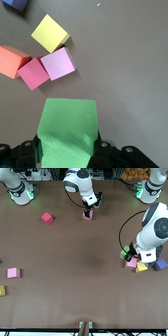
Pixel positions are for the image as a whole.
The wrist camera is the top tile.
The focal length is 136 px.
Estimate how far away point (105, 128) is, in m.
0.43
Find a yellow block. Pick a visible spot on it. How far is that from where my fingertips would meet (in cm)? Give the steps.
Where the fingertips would meet: at (69, 136), depth ≈ 16.4 cm
Yellow block: at (50, 33), depth ≈ 30.0 cm
Ahead = object depth − fingertip depth = 30.0 − 16.4 = 13.6 cm
Right of the fingertips ≈ -5.2 cm
Down from the fingertips ≈ -17.8 cm
Straight-line distance = √(ahead² + right² + down²) = √(13.6² + (-5.2)² + (-17.8)²) = 23.0 cm
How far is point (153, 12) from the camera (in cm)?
33.7
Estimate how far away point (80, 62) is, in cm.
37.7
